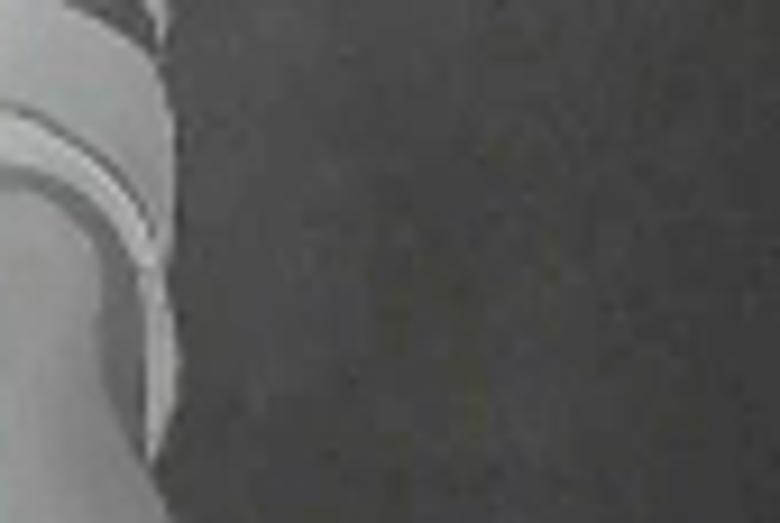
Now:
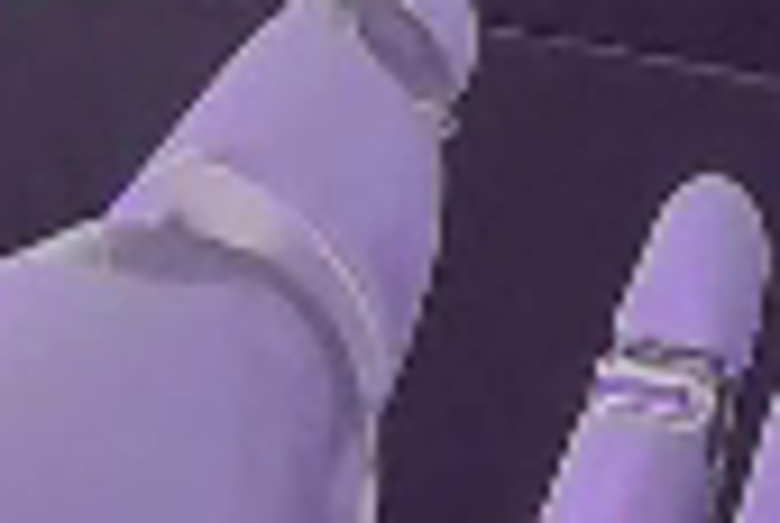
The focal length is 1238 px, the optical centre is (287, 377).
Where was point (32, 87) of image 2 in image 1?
[313, 88]
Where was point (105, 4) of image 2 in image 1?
out of view
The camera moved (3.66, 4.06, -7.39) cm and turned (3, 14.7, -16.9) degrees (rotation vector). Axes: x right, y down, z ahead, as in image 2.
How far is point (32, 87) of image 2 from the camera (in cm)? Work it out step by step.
Same point in image 1: (313, 88)
Lens distortion: too large to triangulate
Depth: about 98.9 cm
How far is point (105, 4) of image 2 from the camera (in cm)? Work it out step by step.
Same point in image 1: out of view, so can't triangulate
Depth: about 97.3 cm
